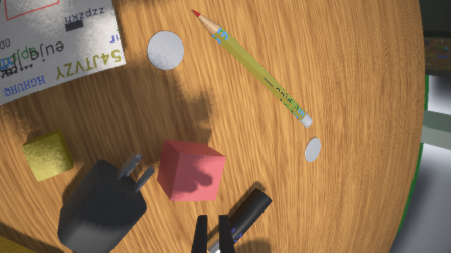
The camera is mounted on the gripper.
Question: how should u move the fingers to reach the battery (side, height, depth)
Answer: Roughly 25 millimeters to the right, 45 millimeters down and 51 millimeters forward.

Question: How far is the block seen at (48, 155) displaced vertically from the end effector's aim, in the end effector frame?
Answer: 30 millimeters up in the wrist view.

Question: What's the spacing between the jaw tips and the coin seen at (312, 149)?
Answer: The fingertips are 148 millimeters from the coin seen at (312, 149).

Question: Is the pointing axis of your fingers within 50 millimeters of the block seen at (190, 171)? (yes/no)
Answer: Yes

